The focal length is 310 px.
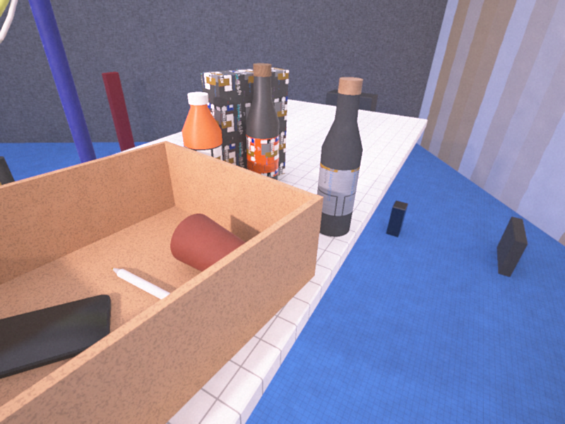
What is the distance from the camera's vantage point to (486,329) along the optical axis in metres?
1.466

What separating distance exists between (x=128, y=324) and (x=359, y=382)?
1257mm

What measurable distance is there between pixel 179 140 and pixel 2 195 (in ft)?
1.829

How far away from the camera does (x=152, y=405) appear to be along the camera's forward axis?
0.787 feet

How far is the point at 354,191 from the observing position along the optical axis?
47.3cm

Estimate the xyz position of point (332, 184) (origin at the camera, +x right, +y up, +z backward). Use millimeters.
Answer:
(73, 41, -455)

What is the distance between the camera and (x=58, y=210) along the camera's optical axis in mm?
411

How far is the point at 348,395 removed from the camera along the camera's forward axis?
1.187 m

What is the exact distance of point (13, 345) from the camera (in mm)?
307

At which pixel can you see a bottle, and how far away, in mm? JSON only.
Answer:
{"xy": [341, 161], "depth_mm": 435}

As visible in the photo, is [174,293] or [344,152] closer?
[174,293]

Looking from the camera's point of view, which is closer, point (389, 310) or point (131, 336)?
point (131, 336)

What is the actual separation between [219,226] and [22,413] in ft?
0.850

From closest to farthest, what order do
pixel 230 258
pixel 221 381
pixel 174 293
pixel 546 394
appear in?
pixel 174 293 → pixel 230 258 → pixel 221 381 → pixel 546 394

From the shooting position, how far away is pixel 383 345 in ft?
4.522

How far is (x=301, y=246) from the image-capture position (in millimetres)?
356

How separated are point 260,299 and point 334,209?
0.680 feet

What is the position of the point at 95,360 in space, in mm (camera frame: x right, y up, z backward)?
(-110, -87, -183)
